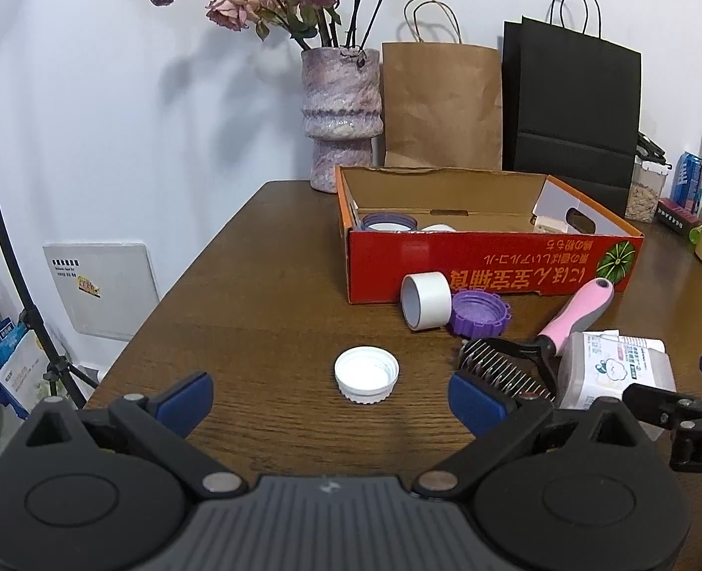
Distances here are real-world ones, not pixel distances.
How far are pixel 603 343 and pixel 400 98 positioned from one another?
50.7 centimetres

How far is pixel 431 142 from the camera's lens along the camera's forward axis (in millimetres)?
579

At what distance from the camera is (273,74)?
0.596m

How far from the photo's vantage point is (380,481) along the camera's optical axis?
6.0 cm

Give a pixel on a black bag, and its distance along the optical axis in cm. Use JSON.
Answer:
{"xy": [573, 111], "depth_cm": 48.1}

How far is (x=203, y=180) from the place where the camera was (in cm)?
71.4

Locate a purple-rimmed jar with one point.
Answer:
[389, 223]

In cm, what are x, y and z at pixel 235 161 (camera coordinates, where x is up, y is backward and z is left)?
(25.1, -69.0, 23.0)

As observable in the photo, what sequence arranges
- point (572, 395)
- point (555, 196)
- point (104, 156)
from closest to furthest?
1. point (572, 395)
2. point (555, 196)
3. point (104, 156)

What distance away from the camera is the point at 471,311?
0.281 metres

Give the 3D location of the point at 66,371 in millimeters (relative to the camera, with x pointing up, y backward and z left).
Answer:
(-180, -582, 586)

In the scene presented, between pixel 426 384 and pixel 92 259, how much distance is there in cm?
96.9

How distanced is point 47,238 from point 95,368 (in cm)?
51.8

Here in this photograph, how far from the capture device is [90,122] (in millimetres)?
645

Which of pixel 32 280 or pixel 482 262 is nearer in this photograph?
pixel 482 262

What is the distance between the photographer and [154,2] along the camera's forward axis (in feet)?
1.264

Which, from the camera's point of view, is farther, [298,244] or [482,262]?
[298,244]

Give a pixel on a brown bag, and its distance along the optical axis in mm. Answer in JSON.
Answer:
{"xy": [443, 106], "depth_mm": 547}

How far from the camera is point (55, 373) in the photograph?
1.854ft

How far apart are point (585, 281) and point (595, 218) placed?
121mm
